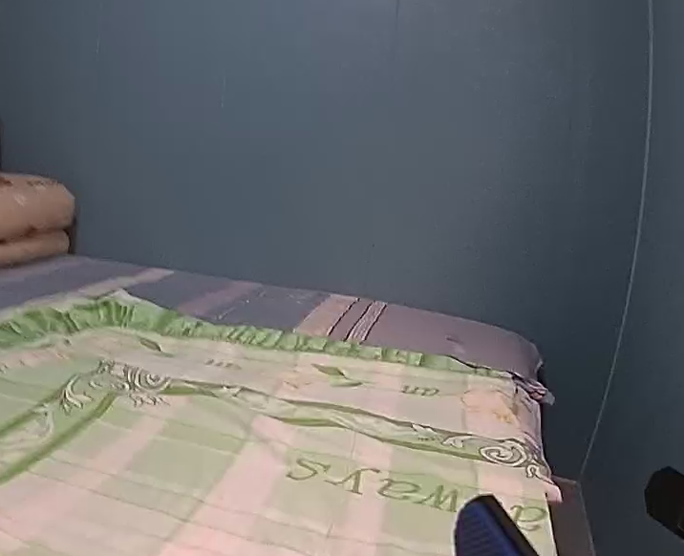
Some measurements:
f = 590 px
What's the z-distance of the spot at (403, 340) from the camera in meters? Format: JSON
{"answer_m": 1.49}
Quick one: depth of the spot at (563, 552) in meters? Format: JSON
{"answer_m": 1.41}
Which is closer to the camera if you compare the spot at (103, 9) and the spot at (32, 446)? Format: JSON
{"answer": "spot at (32, 446)"}
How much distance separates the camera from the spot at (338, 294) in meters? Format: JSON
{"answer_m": 1.96}
